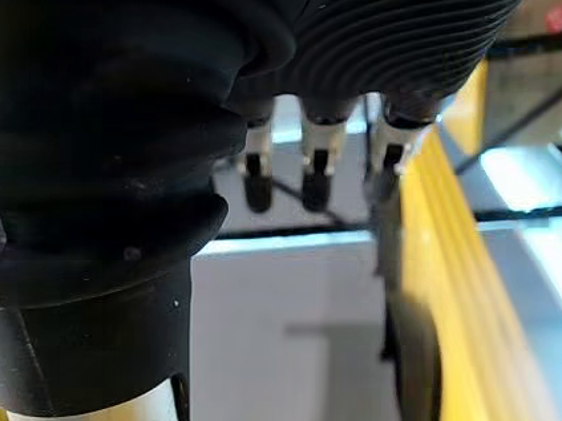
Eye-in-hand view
> Which is nearer in depth, pixel (433, 31) or pixel (3, 385)?
pixel (3, 385)
> How far would I have to move to get from pixel (96, 326) to pixel (129, 266) in a straight line?
0.015 m
> Which is farther out, pixel (362, 67) or pixel (96, 326)?
pixel (362, 67)
> Range to pixel (225, 92)?
0.069 m
> quick q: pixel (35, 383) under 0.1 m from the cam?
yep
> How far is pixel (433, 31) to pixel (3, 385)?
0.107 m
> depth of pixel (129, 266)
0.059 m
